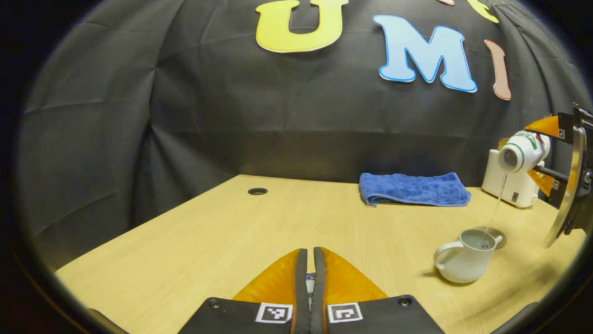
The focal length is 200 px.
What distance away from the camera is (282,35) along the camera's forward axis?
20.75 inches

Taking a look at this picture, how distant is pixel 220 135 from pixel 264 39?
0.42 meters

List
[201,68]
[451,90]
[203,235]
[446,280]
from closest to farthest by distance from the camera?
[446,280] < [203,235] < [451,90] < [201,68]

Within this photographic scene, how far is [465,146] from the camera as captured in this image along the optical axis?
1.610 feet

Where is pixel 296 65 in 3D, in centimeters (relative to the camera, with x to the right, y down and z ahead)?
(-0.3, -37.4, 55.9)

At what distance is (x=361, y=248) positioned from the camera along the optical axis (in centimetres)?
29.1

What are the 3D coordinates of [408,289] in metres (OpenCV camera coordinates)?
(0.147, 0.188, 0.180)

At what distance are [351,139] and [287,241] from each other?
41.2cm

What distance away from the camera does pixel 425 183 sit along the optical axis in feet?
1.67

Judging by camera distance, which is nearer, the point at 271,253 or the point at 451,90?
the point at 271,253

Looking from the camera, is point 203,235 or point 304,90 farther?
point 304,90

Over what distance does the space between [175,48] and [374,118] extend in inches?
33.47

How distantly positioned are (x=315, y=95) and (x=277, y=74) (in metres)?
0.15

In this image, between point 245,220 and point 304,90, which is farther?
point 304,90

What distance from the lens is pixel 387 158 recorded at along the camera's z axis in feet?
1.92

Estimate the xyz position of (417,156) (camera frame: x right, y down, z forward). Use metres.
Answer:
(0.400, -0.037, 0.555)

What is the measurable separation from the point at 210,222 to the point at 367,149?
50.3 cm

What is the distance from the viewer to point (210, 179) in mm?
717

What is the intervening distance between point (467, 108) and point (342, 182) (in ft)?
1.82

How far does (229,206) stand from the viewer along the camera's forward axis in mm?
454

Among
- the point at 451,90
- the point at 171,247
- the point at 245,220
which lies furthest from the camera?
the point at 451,90

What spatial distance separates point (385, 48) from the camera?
19.51 inches

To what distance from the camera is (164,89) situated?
59.4 cm
